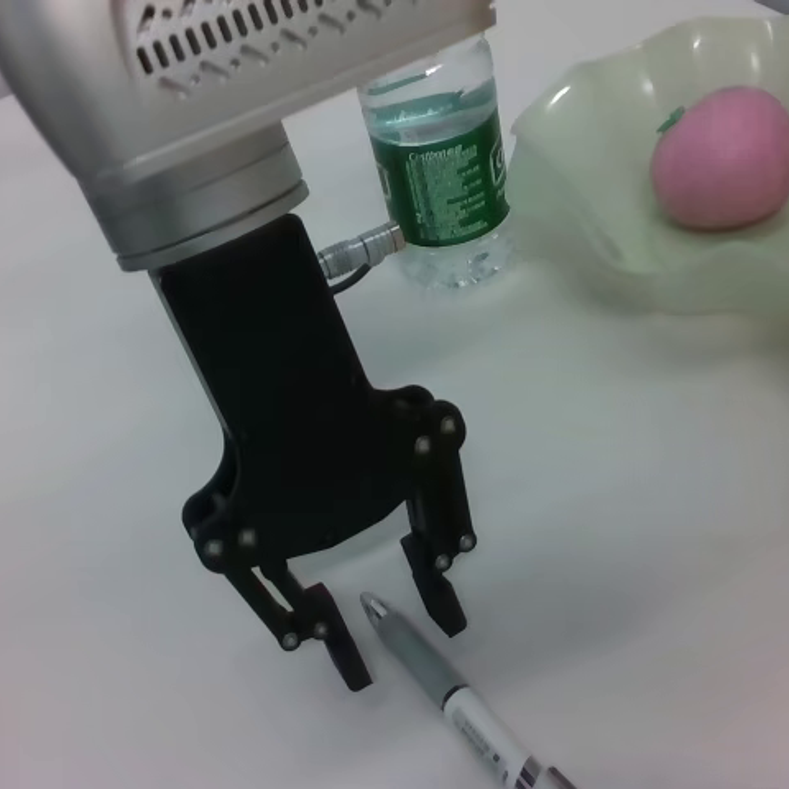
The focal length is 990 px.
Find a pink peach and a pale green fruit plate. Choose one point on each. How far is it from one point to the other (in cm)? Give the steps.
Pink peach: pixel (727, 156), depth ≈ 43.8 cm
Pale green fruit plate: pixel (600, 247), depth ≈ 41.7 cm
Offset in the image plane ≈ 7.3 cm
Depth offset = 43.8 - 41.7 = 2.1 cm
Straight-line distance = √(offset in the image plane² + depth offset²) = √(7.3² + 2.1²) = 7.6 cm
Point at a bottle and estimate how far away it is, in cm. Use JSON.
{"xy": [436, 165], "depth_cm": 43.4}
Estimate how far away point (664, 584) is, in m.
0.339
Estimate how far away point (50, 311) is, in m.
0.543
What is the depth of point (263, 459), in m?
0.247
